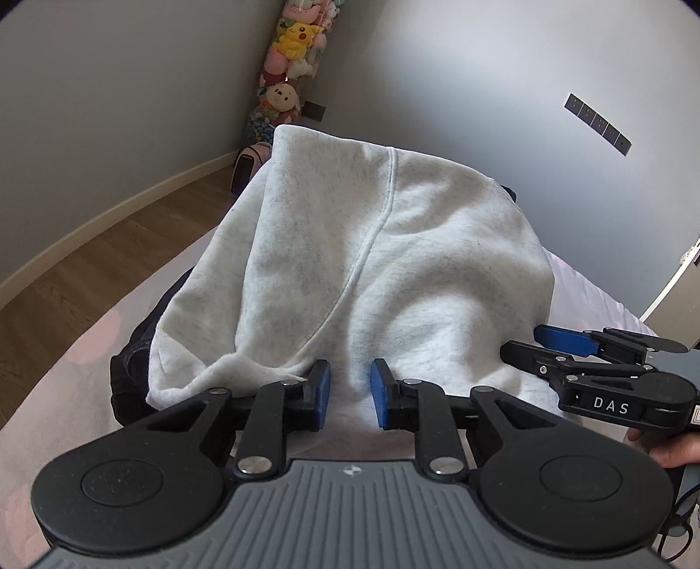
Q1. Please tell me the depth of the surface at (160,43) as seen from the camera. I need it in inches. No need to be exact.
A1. The surface at (160,43) sits about 28 inches away.

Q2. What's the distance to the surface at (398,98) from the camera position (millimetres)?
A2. It's about 1395 millimetres away.

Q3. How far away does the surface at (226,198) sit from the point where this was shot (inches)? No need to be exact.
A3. Maybe 53 inches.

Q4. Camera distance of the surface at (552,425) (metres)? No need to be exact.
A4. The surface at (552,425) sits about 0.07 metres away.

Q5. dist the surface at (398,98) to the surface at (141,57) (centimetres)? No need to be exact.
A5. Around 118 centimetres, point to point.

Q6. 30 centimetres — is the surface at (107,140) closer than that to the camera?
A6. no

